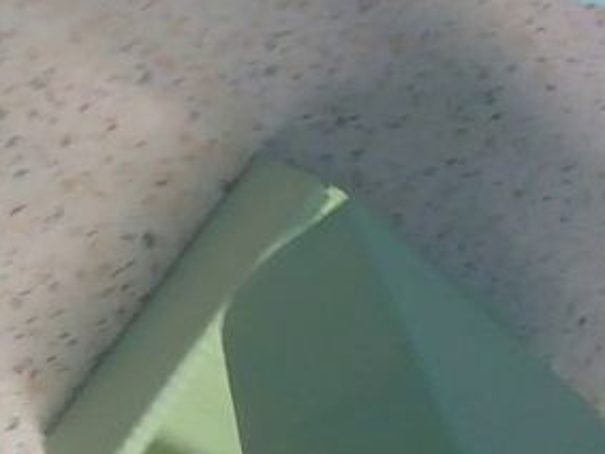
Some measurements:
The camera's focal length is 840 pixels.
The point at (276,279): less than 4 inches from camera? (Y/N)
N

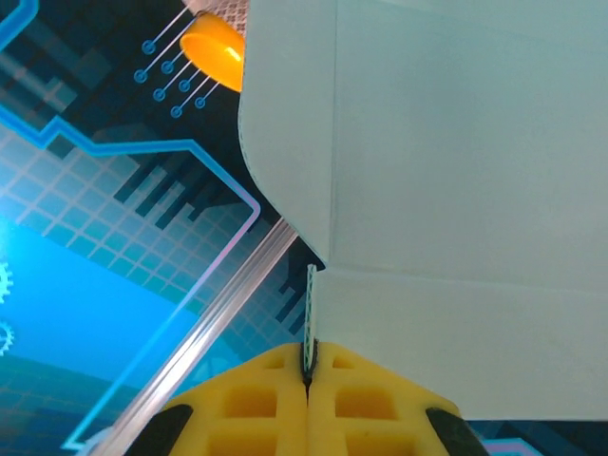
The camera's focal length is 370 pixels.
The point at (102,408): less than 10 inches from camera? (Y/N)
N

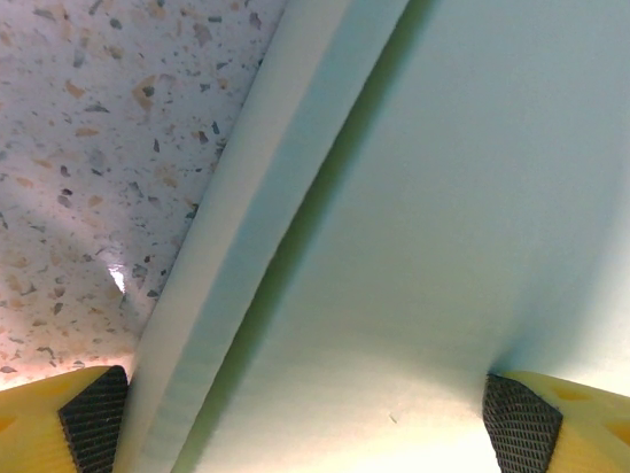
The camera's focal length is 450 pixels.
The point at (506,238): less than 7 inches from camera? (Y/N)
Y

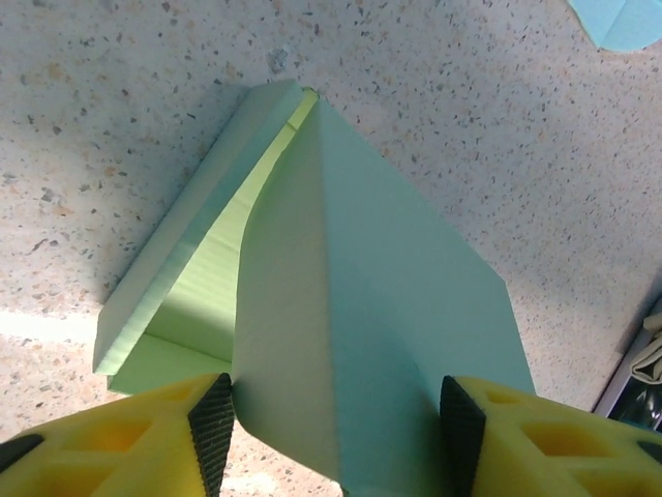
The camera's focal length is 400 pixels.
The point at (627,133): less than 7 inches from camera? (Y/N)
N

